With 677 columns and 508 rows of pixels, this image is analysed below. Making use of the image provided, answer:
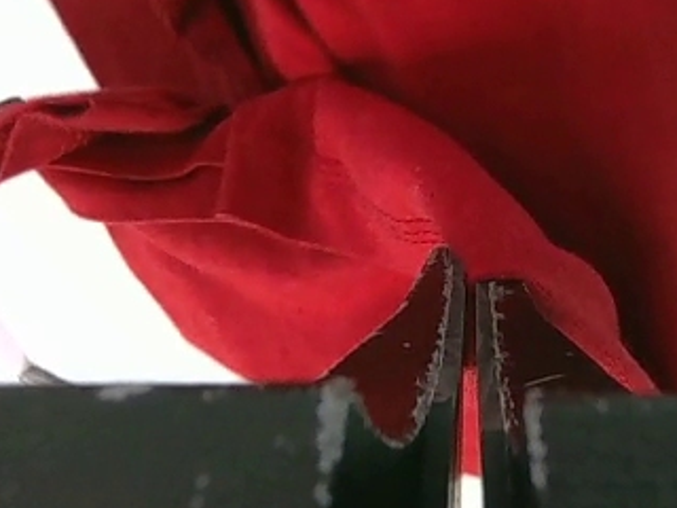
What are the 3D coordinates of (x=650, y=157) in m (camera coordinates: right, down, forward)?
(0.068, -0.021, 0.171)

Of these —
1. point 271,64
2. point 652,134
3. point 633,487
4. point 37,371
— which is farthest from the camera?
point 37,371

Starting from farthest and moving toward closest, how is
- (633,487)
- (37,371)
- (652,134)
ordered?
1. (37,371)
2. (652,134)
3. (633,487)

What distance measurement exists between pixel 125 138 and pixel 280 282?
65 mm

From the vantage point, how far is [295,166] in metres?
0.239

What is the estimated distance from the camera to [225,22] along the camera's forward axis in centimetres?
24.5

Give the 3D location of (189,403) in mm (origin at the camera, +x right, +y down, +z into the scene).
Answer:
(-6, 6, 35)

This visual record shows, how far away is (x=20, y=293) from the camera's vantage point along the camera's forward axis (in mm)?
711

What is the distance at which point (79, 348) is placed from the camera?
0.679 meters

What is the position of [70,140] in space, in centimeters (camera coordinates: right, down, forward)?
(-7.9, -3.4, 26.0)

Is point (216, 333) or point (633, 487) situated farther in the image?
point (216, 333)

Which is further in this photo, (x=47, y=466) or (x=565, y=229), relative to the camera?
(x=565, y=229)

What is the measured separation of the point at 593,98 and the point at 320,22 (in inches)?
3.02

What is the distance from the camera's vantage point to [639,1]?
0.152m

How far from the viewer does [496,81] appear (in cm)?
18.8

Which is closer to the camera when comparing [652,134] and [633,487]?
[633,487]

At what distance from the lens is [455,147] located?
189 millimetres

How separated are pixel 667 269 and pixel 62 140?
0.177 metres

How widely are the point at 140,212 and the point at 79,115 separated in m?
0.034

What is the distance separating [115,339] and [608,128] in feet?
1.520

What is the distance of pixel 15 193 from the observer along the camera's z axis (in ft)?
1.769

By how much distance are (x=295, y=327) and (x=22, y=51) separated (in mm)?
201

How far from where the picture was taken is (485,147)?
0.202 metres
